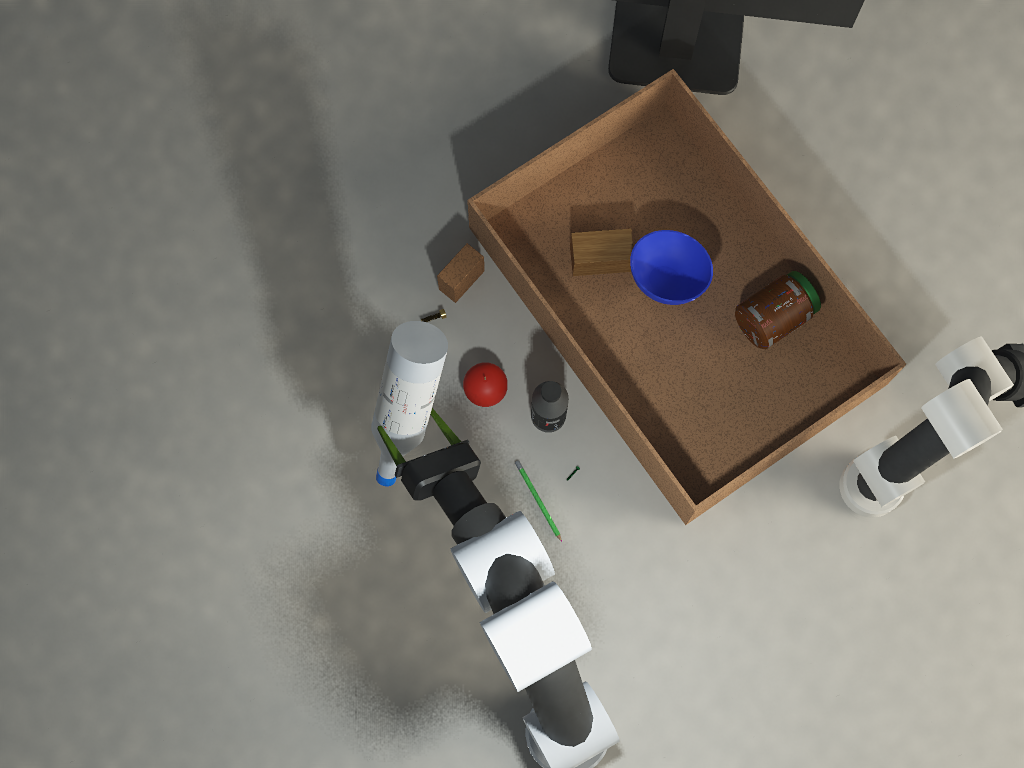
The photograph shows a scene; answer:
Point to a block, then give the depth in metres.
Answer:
[601,252], 2.354 metres

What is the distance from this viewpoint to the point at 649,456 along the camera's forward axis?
2242 mm

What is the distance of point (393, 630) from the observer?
7.409ft

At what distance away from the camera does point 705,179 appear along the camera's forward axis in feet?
8.05

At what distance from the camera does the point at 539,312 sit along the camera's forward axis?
91.88 inches

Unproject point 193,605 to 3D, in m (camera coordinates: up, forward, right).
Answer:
(-0.340, 2.267, -0.488)

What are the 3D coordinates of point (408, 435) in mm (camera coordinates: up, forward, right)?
(-71, 2040, -143)

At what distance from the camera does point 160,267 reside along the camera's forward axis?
2.41 meters

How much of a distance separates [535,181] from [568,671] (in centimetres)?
88.9

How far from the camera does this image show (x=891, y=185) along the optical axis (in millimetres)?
2455

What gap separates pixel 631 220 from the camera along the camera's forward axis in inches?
95.80

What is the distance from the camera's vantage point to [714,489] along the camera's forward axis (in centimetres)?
231.5

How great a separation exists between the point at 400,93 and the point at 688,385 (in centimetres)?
69.4

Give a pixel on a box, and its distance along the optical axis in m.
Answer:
(461,273), 2.337 m

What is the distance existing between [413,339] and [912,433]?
71.2 centimetres

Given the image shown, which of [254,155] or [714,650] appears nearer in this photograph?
[714,650]

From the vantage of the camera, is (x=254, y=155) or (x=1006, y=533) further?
(x=254, y=155)

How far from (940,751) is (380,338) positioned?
1.07 metres
